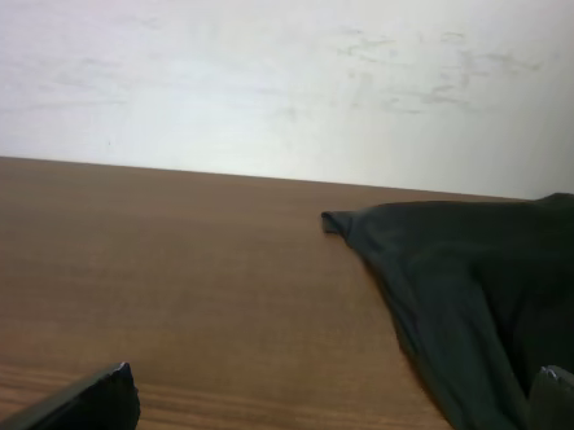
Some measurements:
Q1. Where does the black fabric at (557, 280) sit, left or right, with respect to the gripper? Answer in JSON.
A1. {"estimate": "right"}

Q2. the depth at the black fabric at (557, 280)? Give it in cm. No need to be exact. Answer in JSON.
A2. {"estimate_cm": 41}

